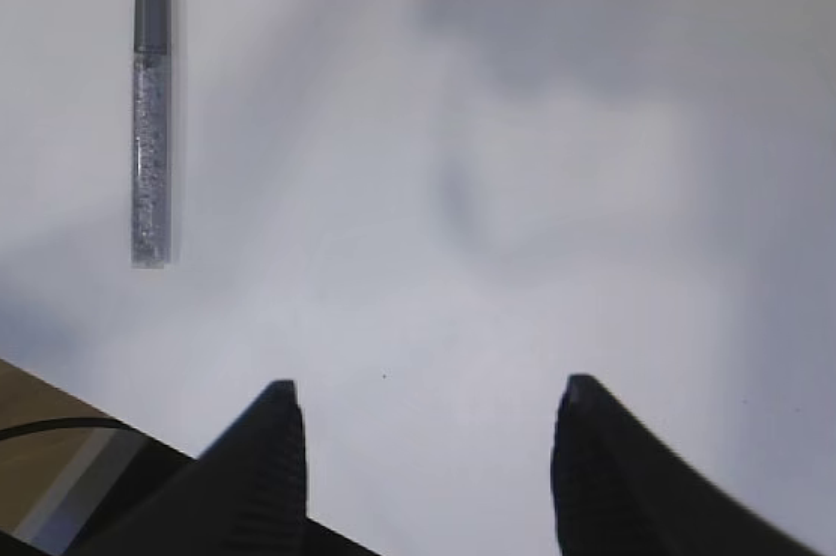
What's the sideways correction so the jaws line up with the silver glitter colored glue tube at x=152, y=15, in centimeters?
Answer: left 11.7 centimeters
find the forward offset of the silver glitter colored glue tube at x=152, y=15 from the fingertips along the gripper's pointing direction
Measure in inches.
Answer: 9.8 inches
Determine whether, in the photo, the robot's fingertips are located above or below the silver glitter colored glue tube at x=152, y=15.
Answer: below
